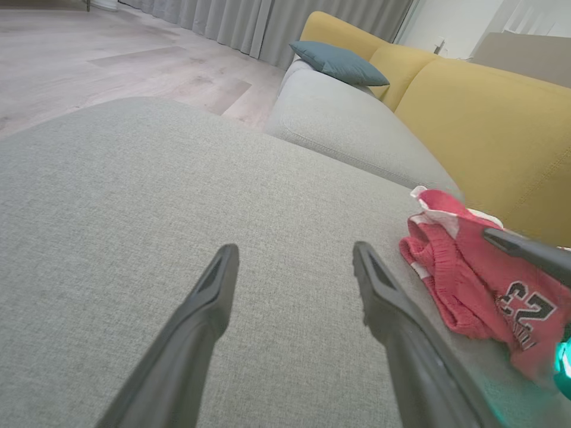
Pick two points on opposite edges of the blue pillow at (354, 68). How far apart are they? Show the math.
Physical span ≈ 66.0 cm
Opposite edges: (290, 43), (389, 83)
Span in pixels = √((389 - 290)² + (83 - 43)²) = 107 px
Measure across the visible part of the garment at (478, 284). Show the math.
Physical span ≈ 7.6 cm
Opposite edges: (444, 320), (507, 255)
Span in pixels = √((507 - 444)² + (320 - 255)²) = 91 px
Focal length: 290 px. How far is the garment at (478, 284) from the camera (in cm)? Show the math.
Distance = focal length · physical span / span in pixels = 290 · 7.6 / 91 = 24.2 cm
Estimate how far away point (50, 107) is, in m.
0.986
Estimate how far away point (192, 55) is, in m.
2.368
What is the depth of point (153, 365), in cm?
6.1
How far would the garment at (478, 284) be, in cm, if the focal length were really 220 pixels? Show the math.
Distance = focal length · physical span / span in pixels = 220 · 7.6 / 91 = 18.4 cm
